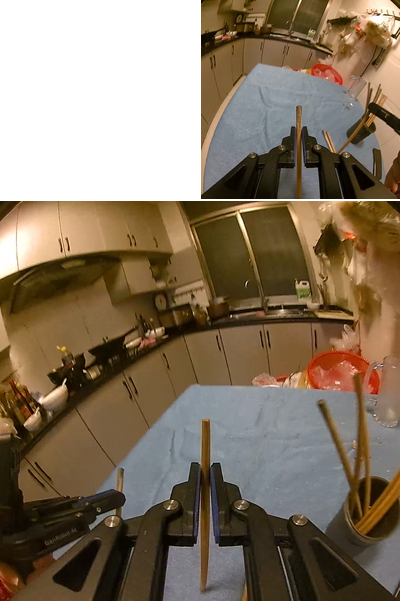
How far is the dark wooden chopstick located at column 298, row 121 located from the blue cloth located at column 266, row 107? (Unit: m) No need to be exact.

0.21

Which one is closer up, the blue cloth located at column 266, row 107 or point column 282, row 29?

blue cloth located at column 266, row 107

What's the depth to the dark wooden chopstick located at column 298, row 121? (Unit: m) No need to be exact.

0.12

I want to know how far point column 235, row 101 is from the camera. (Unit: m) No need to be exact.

0.27

